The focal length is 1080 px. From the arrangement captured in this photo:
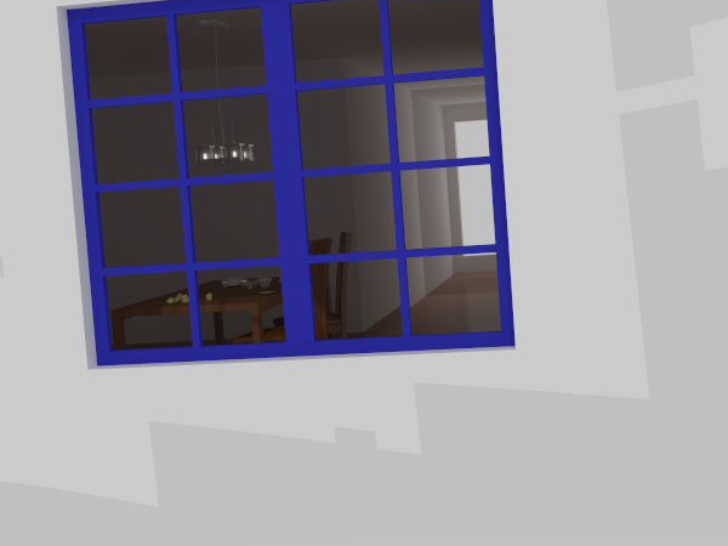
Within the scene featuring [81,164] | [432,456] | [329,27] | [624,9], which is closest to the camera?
[624,9]

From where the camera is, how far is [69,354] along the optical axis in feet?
14.4

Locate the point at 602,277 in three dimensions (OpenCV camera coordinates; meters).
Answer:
(0.88, 0.02, 3.93)

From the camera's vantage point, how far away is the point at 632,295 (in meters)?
3.91

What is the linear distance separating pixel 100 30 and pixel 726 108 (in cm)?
461

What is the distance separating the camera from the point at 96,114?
386 inches

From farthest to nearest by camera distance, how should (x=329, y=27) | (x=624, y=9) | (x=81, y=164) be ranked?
(x=329, y=27), (x=81, y=164), (x=624, y=9)

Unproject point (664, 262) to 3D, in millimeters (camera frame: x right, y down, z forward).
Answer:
(1098, -37, 3874)

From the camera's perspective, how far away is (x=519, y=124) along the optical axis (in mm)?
3936

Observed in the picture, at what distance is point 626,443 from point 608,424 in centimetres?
10

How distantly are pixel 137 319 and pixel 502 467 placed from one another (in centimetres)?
637

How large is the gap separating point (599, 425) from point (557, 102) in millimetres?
1208

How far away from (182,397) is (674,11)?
237 cm

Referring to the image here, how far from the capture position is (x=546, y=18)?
153 inches

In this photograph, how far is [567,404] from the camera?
157 inches

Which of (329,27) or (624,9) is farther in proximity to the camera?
(329,27)

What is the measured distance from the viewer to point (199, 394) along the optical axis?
4.28 m

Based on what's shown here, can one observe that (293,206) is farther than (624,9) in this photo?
Yes

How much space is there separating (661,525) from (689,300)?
2.79ft

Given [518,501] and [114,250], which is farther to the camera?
[114,250]

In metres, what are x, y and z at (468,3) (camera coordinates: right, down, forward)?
(0.68, -1.74, 6.86)

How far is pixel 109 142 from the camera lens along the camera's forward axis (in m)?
9.80

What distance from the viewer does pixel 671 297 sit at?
3.88 meters
